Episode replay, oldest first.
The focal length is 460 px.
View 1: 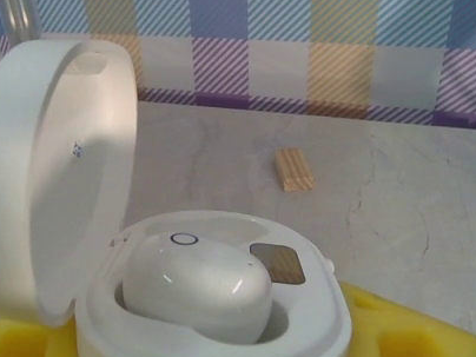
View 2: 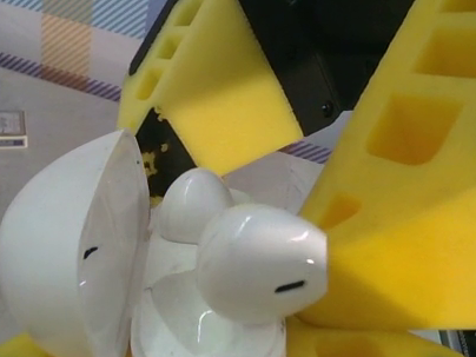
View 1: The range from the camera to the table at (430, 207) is 437 mm.
